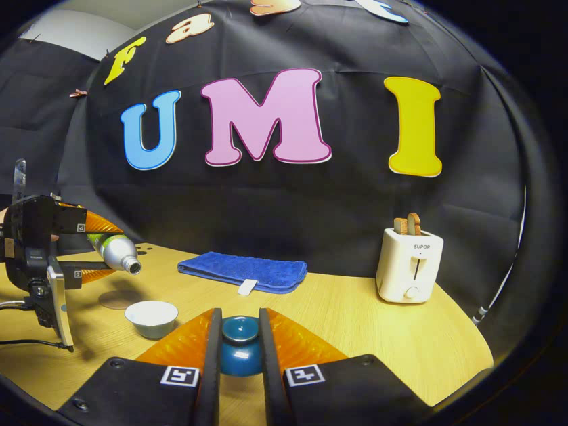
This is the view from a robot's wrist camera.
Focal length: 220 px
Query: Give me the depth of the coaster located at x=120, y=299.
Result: approximately 31.3 centimetres
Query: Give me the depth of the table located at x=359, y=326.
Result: approximately 32.3 centimetres
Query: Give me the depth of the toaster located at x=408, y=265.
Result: approximately 36.3 centimetres
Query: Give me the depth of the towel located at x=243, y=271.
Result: approximately 56.1 centimetres
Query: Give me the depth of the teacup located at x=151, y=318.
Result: approximately 24.1 centimetres
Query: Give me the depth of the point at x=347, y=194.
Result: approximately 53.9 centimetres
